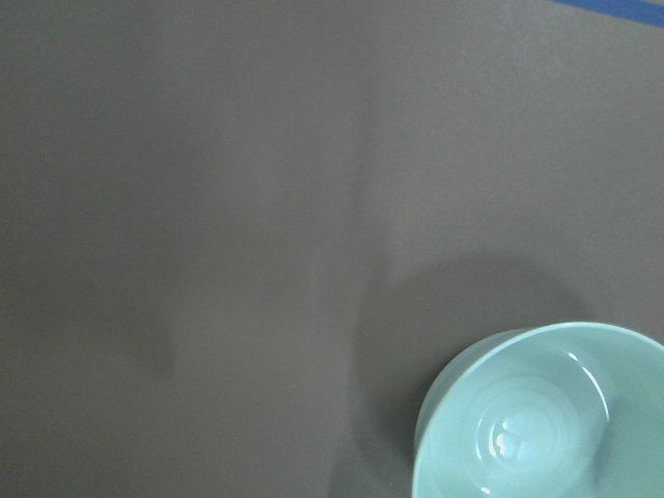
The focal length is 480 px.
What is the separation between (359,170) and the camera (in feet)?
0.692

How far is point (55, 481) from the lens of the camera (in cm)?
20.7

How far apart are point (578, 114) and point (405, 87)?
79 mm

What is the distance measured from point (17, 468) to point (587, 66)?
306mm

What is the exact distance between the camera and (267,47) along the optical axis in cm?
20.8

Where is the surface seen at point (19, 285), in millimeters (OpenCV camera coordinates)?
(-133, 14, 204)

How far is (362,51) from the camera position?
21.0 cm

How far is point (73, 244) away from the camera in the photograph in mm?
205

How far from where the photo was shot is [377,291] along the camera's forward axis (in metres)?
0.213

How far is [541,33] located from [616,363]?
0.147m

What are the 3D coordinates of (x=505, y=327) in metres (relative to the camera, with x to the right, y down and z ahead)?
(0.078, 0.034, 0.217)

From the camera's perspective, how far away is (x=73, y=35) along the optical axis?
203mm

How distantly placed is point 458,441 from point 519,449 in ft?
0.094

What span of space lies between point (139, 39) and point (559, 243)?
0.204 metres

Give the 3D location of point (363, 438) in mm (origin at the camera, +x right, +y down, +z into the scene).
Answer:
(14, 83, 215)

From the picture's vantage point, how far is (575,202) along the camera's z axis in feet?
0.711

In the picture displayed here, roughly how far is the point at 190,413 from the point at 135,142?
11.9cm

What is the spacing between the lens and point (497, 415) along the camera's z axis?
216 millimetres
